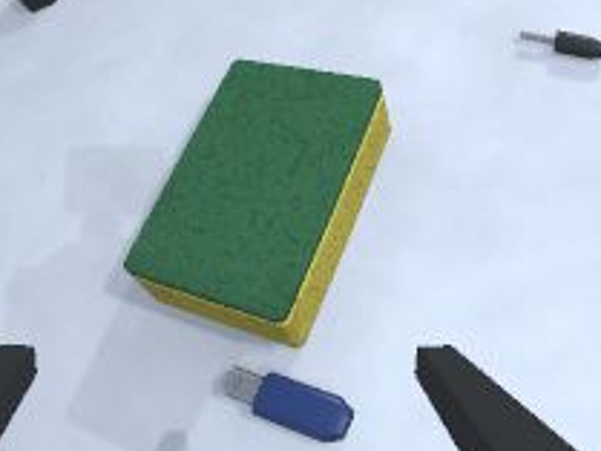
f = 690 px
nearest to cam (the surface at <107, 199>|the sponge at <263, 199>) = The sponge at <263, 199>.
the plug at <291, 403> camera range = 9.9in.
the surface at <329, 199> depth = 10.4in.
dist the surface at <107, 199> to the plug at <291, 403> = 5.9in.
